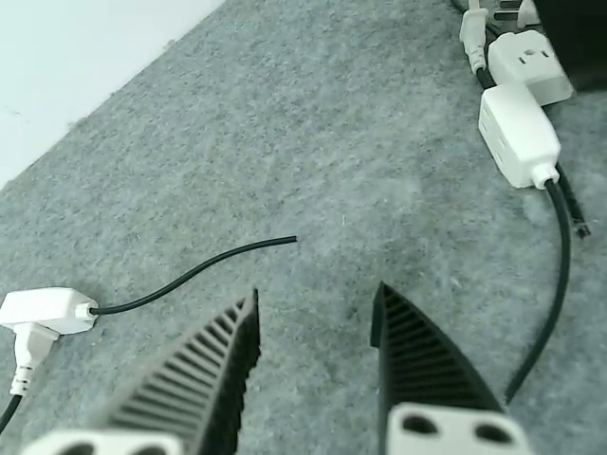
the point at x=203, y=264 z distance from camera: 261 mm
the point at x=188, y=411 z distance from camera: 81 mm
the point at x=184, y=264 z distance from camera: 267 mm
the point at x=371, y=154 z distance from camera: 262 mm
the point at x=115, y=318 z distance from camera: 263 mm
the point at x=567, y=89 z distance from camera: 230 mm
